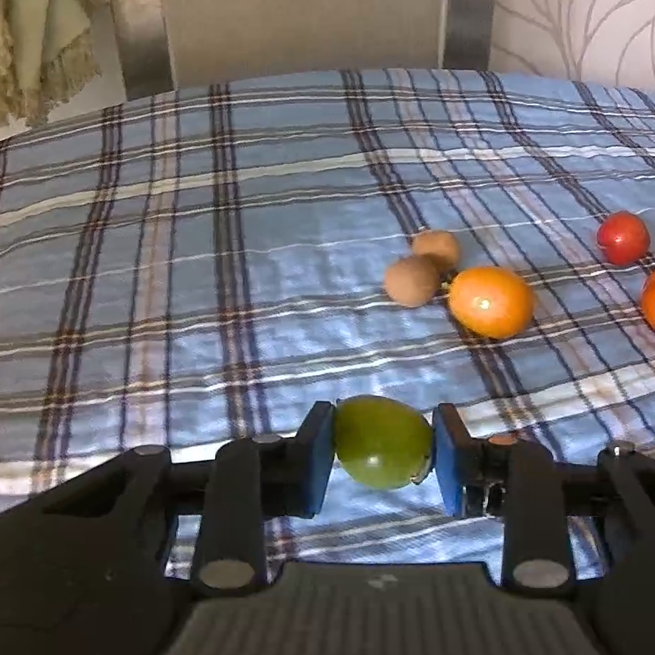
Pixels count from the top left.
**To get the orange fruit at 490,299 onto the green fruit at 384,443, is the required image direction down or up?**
Down.

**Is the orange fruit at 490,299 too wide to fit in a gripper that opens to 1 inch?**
Yes.

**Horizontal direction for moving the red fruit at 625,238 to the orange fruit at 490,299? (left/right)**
Left.

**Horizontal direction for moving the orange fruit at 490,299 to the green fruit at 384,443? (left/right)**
Left.

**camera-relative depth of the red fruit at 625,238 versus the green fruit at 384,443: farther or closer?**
Farther.

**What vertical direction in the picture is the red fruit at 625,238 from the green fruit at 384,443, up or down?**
Up.

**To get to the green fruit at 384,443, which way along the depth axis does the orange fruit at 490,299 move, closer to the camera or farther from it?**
Closer.

